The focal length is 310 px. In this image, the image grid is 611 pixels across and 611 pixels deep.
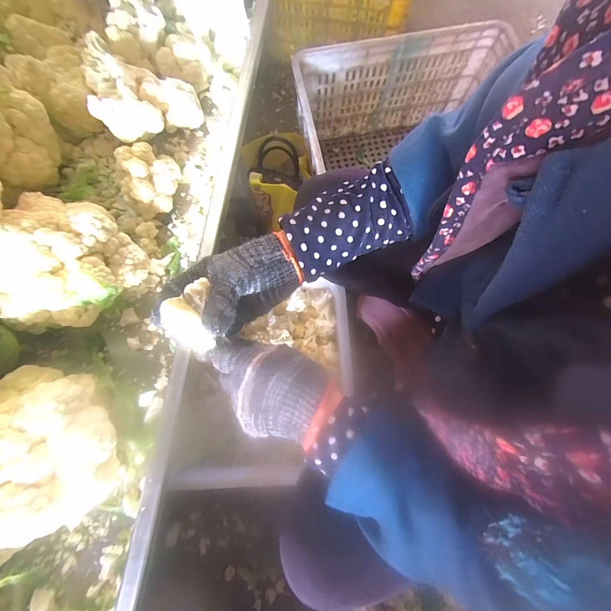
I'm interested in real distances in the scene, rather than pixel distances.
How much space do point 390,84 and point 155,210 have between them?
0.774m

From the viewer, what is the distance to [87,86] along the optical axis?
0.443 meters

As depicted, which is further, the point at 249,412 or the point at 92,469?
the point at 92,469

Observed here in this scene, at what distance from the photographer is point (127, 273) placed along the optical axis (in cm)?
39.2

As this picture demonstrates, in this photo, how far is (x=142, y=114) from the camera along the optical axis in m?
0.420

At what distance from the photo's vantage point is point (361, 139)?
3.276ft

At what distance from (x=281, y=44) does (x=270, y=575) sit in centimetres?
153.1

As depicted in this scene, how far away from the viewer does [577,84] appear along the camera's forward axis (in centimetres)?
12.1

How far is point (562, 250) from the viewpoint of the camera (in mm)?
138

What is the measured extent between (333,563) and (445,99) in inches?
45.63

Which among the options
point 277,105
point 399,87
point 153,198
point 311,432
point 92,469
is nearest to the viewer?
point 311,432

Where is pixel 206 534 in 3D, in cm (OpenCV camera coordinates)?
(-23.6, 54.4, 72.6)

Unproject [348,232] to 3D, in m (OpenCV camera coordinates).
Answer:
(0.045, -0.076, 0.319)

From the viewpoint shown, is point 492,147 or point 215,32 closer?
point 492,147

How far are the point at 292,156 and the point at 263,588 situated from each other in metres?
1.087

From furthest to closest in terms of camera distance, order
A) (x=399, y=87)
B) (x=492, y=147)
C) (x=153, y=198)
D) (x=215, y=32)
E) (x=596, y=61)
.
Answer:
(x=399, y=87), (x=215, y=32), (x=153, y=198), (x=492, y=147), (x=596, y=61)

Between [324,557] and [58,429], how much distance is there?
0.996ft

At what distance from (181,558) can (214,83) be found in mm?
992

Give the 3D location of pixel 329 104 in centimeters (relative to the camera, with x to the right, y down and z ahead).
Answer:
(6.9, -58.2, 88.6)

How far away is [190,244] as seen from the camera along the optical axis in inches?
18.06

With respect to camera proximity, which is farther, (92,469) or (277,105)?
(277,105)

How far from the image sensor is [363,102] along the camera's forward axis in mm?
892

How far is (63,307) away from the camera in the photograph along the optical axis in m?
0.347
